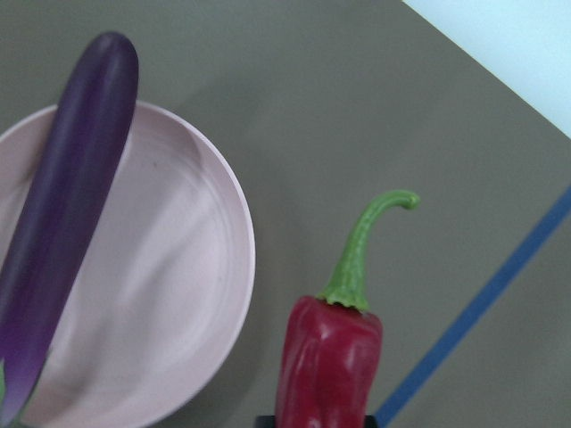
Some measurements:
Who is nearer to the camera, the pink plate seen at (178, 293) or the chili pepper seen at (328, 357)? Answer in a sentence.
The pink plate seen at (178, 293) and the chili pepper seen at (328, 357) differ in depth, and the closer of them is the chili pepper.
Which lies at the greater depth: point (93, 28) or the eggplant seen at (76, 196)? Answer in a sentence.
Between point (93, 28) and the eggplant seen at (76, 196), the object deeper in the scene is point (93, 28).
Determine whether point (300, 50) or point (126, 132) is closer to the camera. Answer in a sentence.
Between point (126, 132) and point (300, 50), the nearer to the camera turns out to be point (126, 132).
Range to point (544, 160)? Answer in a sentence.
Judging by eye, point (544, 160) is 26.7 centimetres from the camera.
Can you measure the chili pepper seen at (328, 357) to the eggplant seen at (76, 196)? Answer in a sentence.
A string stretched from the chili pepper seen at (328, 357) to the eggplant seen at (76, 196) would measure 17.5 centimetres.
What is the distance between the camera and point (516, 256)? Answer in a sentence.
From where the picture was taken, point (516, 256) is about 26.0 centimetres away.
